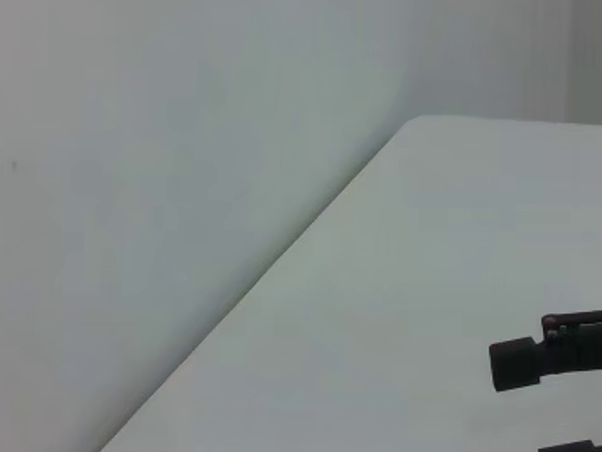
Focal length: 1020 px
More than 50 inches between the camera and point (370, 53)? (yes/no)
No.
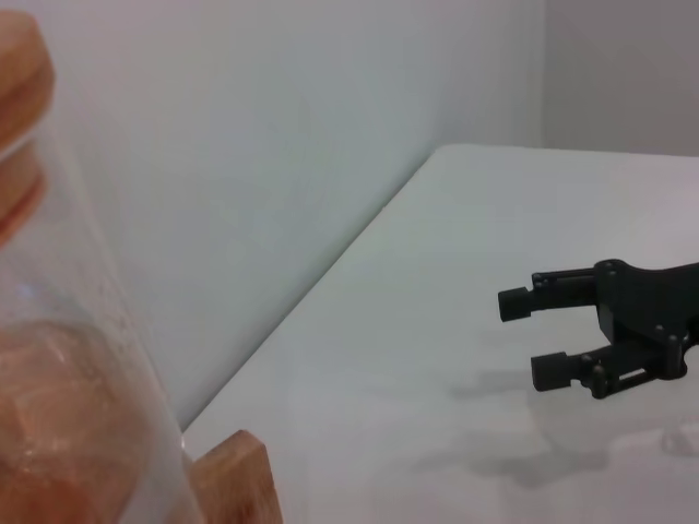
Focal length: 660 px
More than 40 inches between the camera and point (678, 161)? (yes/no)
No.
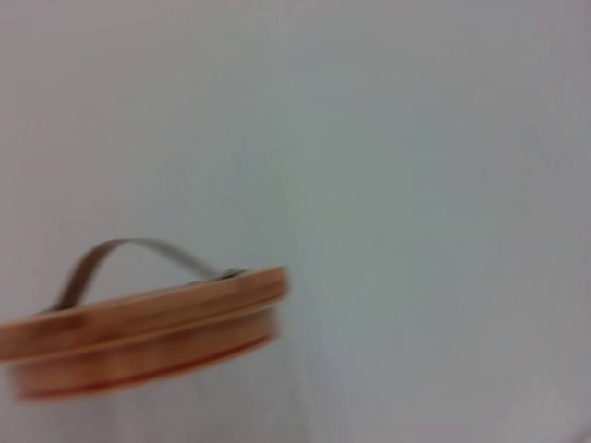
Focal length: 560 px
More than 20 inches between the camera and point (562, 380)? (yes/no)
Yes.
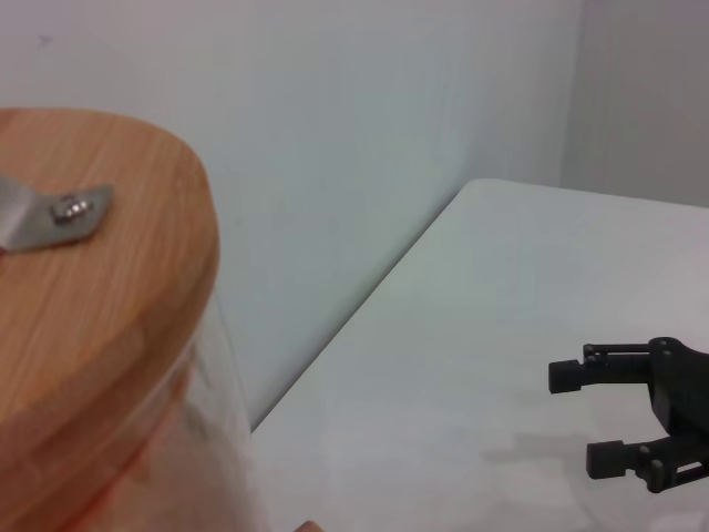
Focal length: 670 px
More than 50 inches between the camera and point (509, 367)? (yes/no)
No.
